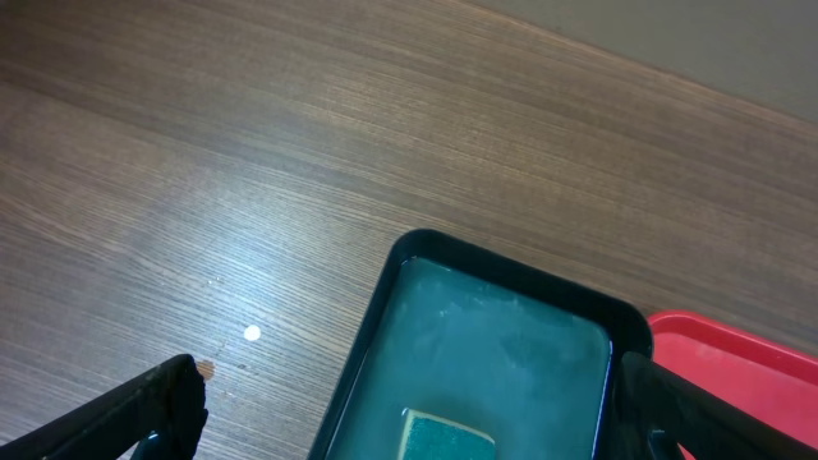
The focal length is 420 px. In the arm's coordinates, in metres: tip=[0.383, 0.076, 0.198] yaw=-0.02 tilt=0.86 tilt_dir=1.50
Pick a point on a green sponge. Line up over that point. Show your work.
Green sponge: pixel (439, 440)
Where the gripper would land: (387, 396)
Gap right in the picture ≈ 0.031 m
Gap up in the picture ≈ -0.024 m
Picture right, in the arm's axes = (cos(yaw), sin(yaw)) = (cos(-0.02), sin(-0.02)) = (1.000, -0.020)
Picture up, in the arm's axes = (-sin(yaw), cos(yaw)) = (0.020, 1.000)
Move = gap right × picture right + gap up × picture up = 0.031 × (1.000, -0.020) + (-0.024) × (0.020, 1.000) = (0.031, -0.025) m
Goal = tip + move = (0.383, 0.076) + (0.031, -0.025) = (0.414, 0.051) m
Length of the move = √(0.031² + (-0.025)²) = 0.040 m
Lined up before moving (within 0.02 m)? 0.040 ≥ 0.02, so no
